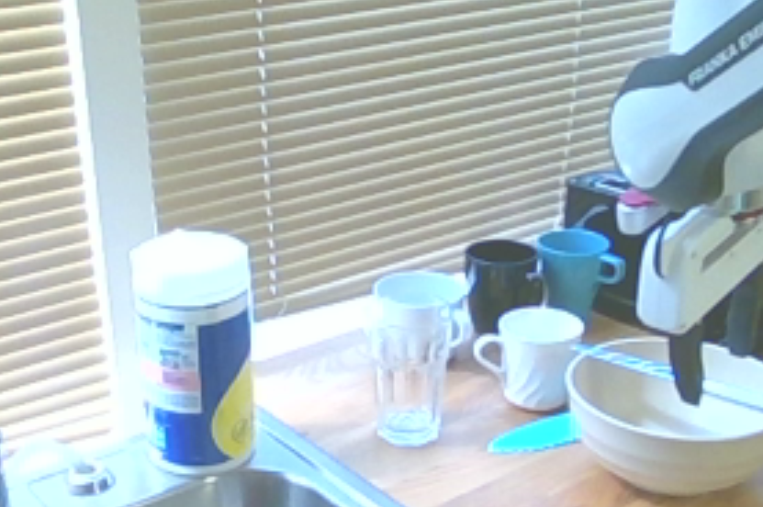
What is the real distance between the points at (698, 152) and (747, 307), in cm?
31.6
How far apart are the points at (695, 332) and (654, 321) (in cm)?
5.4
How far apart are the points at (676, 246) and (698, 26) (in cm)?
15.1
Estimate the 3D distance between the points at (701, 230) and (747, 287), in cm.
14.3
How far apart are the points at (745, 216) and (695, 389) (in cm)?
14.6
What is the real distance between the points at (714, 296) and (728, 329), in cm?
11.8
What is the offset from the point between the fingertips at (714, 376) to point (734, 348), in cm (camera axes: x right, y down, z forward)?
2.5, -2.2, 1.9
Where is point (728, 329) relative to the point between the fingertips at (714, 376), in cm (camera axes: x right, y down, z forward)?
1.8, -3.9, 1.5
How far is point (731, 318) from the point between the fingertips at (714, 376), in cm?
5.2
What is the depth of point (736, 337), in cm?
90.7
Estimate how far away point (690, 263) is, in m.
0.77
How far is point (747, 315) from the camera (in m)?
0.89
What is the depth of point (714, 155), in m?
0.62
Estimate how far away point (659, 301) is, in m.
0.78
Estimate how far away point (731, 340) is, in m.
0.91
